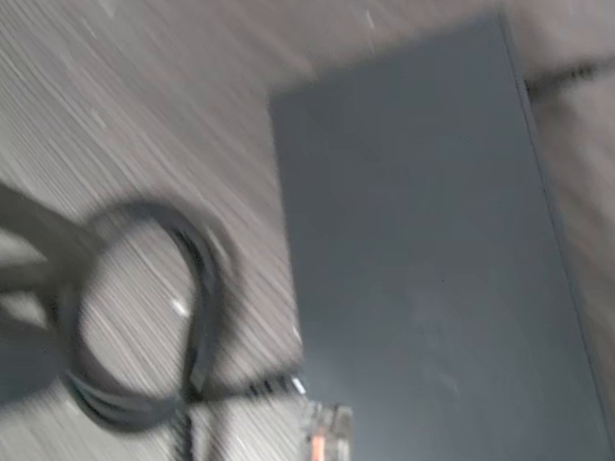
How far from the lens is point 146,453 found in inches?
10.26

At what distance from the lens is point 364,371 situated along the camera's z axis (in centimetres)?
20.2

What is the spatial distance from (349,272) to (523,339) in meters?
0.067

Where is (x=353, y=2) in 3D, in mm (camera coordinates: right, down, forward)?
(23, -102, 268)

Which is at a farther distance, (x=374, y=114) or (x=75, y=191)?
(x=75, y=191)

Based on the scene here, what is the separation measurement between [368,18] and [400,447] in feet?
0.588

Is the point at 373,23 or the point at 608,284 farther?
the point at 373,23

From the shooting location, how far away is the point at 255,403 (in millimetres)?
244

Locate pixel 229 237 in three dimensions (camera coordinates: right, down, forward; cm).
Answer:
(-3.6, 0.4, 26.8)

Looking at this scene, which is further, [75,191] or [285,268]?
[75,191]

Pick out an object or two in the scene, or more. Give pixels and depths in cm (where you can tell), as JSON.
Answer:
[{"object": "network switch", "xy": [433, 269], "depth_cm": 19.9}, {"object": "clear network plug", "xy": [325, 443]}]

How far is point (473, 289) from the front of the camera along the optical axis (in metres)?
0.192

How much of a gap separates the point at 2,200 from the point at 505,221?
0.502ft

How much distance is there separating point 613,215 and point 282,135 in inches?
5.30

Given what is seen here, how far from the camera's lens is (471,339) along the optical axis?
0.620 feet

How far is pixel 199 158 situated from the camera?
28.5 cm

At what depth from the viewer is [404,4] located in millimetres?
257

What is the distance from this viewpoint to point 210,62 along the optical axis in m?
0.295
